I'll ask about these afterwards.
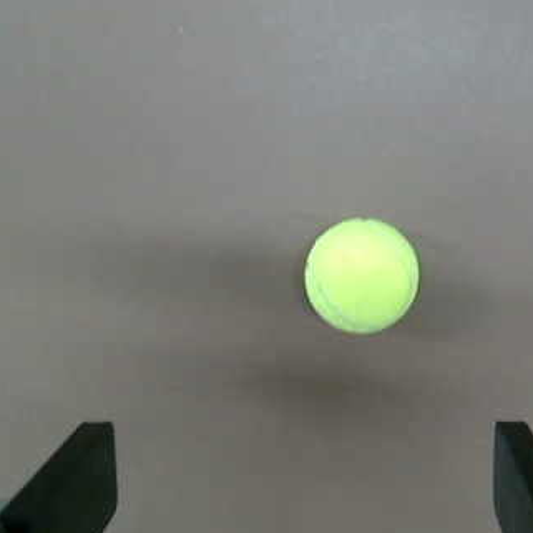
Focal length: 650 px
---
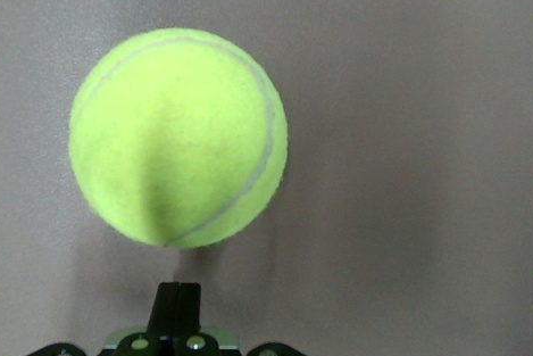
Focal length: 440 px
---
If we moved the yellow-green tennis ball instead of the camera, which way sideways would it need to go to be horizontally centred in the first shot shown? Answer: left
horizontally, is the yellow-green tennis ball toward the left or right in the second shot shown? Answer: left
